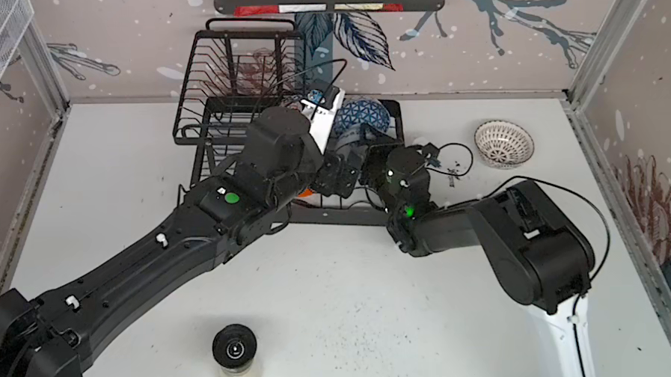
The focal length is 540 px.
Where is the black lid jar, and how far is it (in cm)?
(234, 345), 76.1 cm
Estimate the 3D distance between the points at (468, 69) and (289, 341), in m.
0.739
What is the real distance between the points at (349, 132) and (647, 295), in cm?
59.0
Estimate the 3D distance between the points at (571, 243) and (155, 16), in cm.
88.1
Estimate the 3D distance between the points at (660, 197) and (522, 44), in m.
0.409
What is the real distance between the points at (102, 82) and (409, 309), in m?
0.825
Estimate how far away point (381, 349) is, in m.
0.876
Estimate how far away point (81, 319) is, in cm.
44.8
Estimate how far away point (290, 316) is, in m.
0.908
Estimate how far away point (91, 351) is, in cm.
45.5
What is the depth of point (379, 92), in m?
1.281
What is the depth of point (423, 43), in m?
1.197
